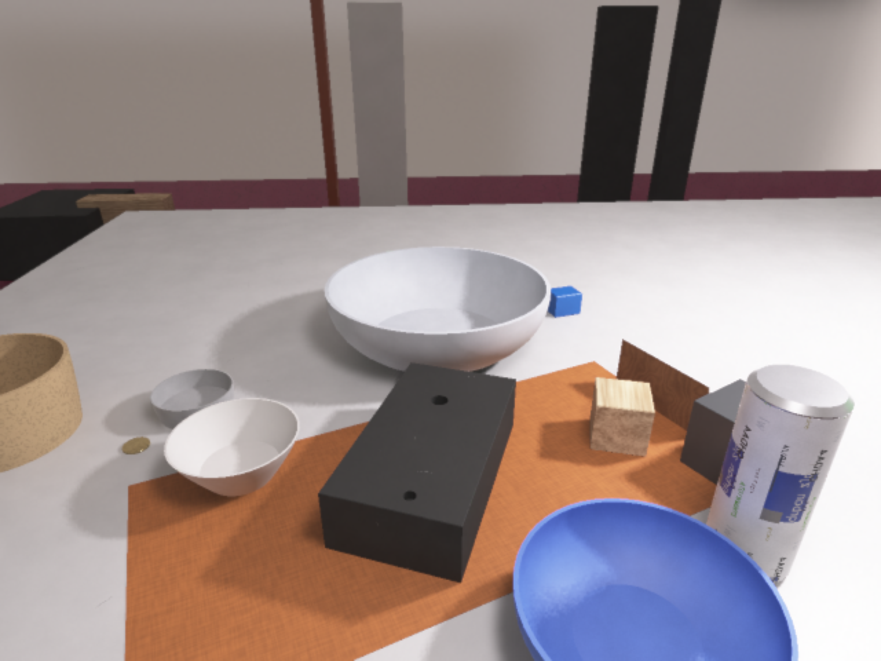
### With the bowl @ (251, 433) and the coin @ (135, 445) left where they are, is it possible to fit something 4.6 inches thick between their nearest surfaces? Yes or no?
No.

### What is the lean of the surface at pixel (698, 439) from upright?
0 deg.

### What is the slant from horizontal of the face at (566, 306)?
90 deg.

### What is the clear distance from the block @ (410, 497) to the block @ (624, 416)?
2.6 inches.

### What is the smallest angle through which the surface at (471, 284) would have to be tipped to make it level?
55 deg.

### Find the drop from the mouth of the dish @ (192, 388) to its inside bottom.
0.7 inches.

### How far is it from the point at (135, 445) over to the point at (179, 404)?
2.3 inches.

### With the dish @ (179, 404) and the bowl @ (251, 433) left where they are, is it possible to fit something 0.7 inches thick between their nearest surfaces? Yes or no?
Yes.

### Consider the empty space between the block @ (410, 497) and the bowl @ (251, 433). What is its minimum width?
1.9 inches.

